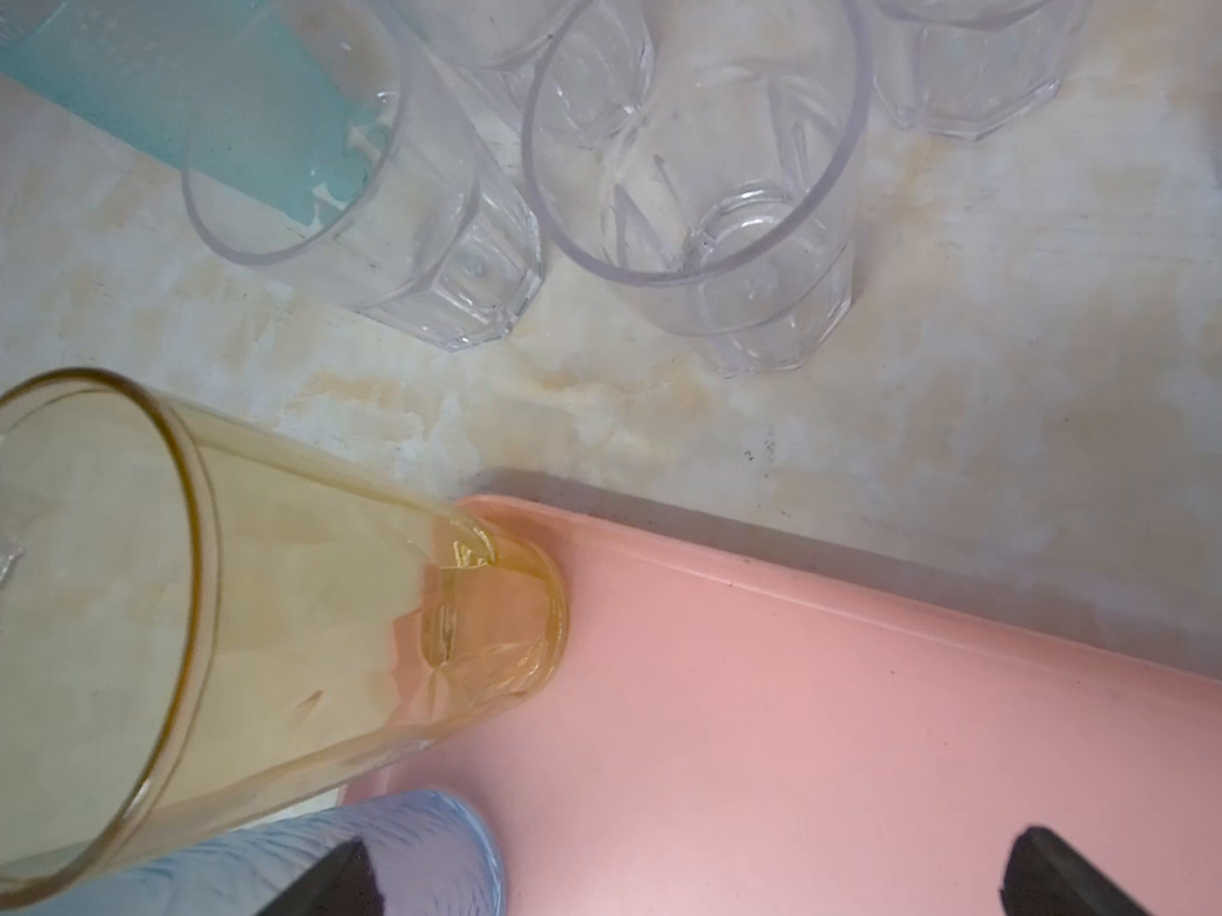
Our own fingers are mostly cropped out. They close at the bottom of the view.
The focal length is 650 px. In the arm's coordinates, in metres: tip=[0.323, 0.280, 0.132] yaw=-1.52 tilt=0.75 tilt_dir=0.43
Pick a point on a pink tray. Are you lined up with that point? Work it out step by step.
Pink tray: pixel (772, 774)
Going straight down, the gripper lands at: (805, 755)
Error right in the picture: about -0.010 m
Error up in the picture: about -0.005 m
Picture right, in the arm's axes = (cos(yaw), sin(yaw)) = (cos(-1.52), sin(-1.52)) = (0.051, -0.999)
Picture up, in the arm's axes = (-sin(yaw), cos(yaw)) = (0.999, 0.051)
Move = error right * picture right + error up * picture up = -0.010 * (0.051, -0.999) + (-0.005) * (0.999, 0.051) = (-0.006, 0.010) m
New position = tip + move = (0.323, 0.280) + (-0.006, 0.010) = (0.317, 0.290) m
Length of the move = sqrt((-0.006)^2 + 0.010^2) = 0.012 m
Lined up (within 0.02 m)? 0.012 < 0.02, so yes
